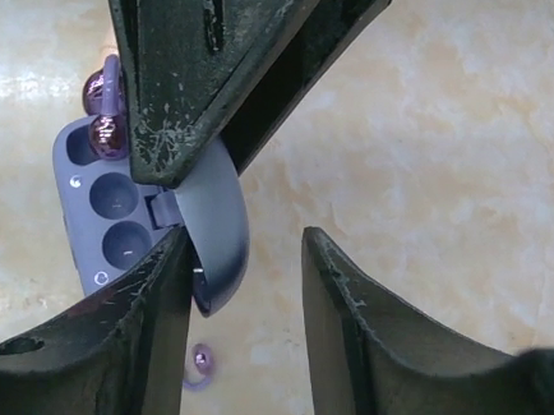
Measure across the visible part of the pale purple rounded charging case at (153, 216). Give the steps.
True size ≈ 4.9 cm
Edges: (60, 201), (247, 232)
Size in pixels = √((247 − 60)² + (232 − 201)²) = 190 px
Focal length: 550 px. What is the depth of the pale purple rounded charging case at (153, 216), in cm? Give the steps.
Distance = focal length × true size / size in pixels = 550 × 4.9 / 190 = 14.2 cm
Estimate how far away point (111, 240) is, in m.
0.140
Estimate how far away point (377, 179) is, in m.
0.409
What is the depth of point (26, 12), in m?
0.371
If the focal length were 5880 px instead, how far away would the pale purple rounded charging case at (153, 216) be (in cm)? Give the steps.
Distance = focal length × true size / size in pixels = 5880 × 4.9 / 190 = 151.6 cm
